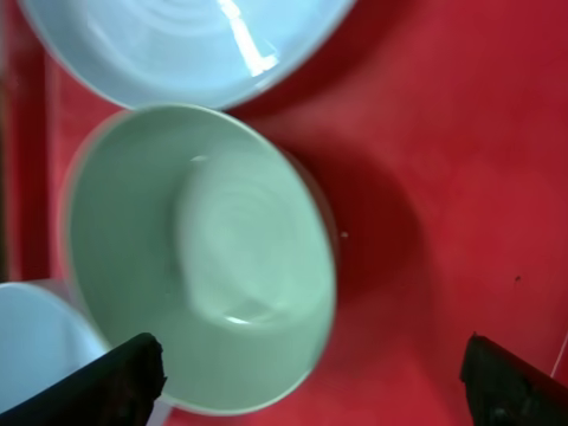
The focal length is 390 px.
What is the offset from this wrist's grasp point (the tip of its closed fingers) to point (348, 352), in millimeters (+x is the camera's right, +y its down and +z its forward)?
(23, 29, 80)

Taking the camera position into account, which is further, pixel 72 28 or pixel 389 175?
pixel 72 28

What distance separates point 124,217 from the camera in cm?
17.0

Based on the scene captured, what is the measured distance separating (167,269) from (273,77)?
105mm

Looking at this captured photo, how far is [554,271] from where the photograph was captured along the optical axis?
13.3 centimetres

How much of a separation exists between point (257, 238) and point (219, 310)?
0.147ft

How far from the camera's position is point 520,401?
0.067 meters

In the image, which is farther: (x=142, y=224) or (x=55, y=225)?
(x=55, y=225)

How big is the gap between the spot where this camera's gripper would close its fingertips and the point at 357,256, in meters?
0.075

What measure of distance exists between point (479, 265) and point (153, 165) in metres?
0.137

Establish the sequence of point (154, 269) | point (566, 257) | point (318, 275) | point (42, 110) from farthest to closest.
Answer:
point (42, 110)
point (154, 269)
point (318, 275)
point (566, 257)

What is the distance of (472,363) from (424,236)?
0.228ft

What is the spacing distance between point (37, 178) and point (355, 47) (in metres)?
0.195

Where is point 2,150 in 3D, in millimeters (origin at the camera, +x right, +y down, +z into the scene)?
(-174, -39, 249)

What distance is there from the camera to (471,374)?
0.088 m

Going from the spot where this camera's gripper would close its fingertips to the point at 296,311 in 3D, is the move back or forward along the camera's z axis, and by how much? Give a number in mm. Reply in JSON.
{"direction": "forward", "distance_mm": 77}

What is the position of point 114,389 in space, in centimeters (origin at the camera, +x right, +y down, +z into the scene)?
(-3.2, 3.4, 7.5)

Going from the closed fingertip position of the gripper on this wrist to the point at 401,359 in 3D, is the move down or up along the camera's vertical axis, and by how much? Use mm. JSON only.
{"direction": "down", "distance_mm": 29}

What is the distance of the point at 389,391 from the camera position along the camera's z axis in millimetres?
169

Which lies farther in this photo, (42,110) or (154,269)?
(42,110)

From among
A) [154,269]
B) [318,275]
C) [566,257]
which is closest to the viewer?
[566,257]

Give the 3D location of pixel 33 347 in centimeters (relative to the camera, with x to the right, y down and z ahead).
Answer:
(-14.2, 7.6, 22.7)

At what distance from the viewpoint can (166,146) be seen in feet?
0.511

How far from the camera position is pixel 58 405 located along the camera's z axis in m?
0.062

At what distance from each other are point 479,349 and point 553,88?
0.096 m

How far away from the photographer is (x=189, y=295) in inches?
7.67

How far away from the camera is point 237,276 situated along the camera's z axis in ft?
0.608
